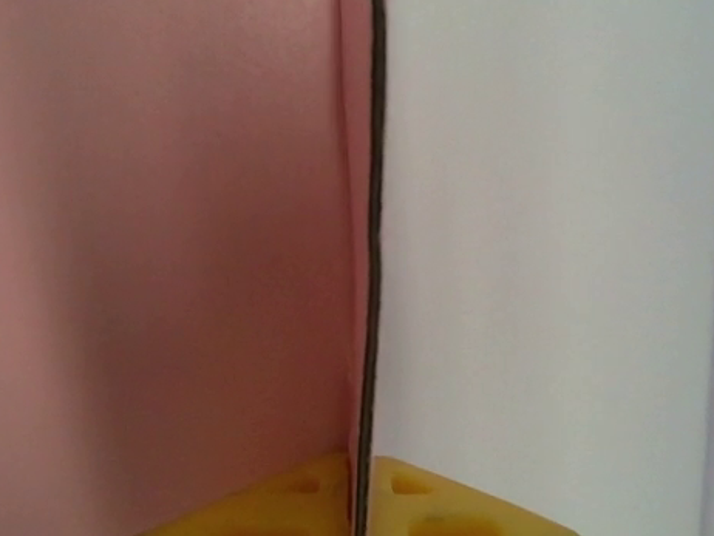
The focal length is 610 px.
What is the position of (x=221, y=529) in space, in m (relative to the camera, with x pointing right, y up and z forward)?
(-0.016, -0.030, 0.071)

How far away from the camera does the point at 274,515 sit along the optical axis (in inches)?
2.87

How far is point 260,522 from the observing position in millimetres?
72

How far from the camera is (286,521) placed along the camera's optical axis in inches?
2.84

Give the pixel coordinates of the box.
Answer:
(98, 190)

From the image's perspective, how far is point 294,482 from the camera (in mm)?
82

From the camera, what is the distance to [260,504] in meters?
0.07

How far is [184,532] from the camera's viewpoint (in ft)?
0.23

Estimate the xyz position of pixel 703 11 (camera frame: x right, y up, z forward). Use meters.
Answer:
(0.179, 0.132, 0.307)

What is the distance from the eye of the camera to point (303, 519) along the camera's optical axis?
0.07 m

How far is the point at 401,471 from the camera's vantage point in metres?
0.09
